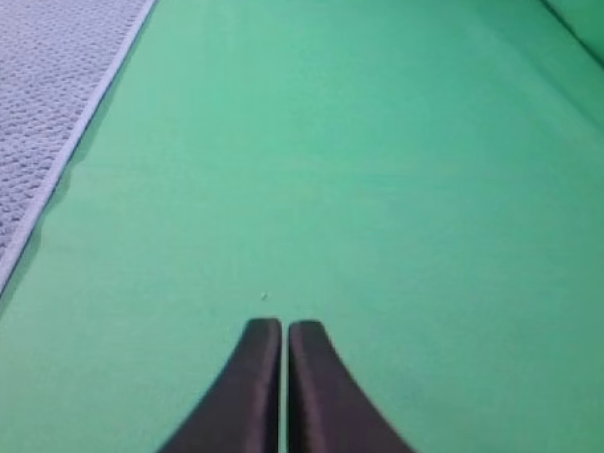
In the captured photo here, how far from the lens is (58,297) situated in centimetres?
34.2

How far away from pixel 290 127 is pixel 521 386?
218mm

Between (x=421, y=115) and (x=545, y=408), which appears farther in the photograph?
(x=421, y=115)

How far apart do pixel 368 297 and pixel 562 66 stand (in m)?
0.298

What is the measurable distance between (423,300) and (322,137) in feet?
0.478

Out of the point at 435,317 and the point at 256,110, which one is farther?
the point at 256,110

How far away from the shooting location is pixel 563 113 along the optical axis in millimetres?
519

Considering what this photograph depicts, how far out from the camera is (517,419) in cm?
31.0

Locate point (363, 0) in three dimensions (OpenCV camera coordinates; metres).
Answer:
(0.049, -0.181, 0.646)

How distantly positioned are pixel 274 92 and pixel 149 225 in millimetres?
163

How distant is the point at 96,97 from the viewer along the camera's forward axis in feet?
1.580

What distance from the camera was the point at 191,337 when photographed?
1.088 ft

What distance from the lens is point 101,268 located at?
0.359 metres

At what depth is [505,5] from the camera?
65.5 centimetres

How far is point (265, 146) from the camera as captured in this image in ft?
1.511

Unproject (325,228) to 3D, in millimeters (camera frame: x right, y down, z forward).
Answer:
(12, 1, 402)

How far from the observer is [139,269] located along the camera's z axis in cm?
36.2

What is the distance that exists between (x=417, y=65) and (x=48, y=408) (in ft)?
1.182

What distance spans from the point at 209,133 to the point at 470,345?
20.3cm

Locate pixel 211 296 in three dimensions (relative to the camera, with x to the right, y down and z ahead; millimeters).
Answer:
(-40, 31, 353)
